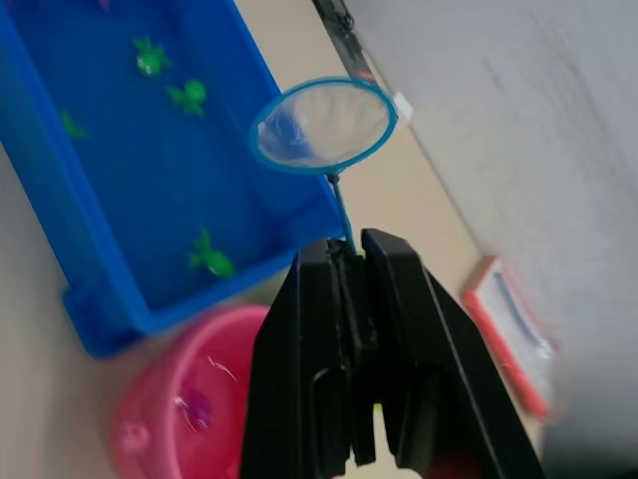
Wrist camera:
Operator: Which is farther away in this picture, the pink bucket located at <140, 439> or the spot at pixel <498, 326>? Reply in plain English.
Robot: Probably the spot at pixel <498, 326>.
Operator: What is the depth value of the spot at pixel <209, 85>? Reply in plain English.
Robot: The camera is 0.369 metres from the spot at pixel <209, 85>.
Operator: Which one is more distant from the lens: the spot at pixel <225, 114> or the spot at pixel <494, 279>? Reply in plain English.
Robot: Looks like the spot at pixel <494, 279>.
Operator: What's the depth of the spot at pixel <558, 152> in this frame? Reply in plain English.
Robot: Maybe 0.613 metres.
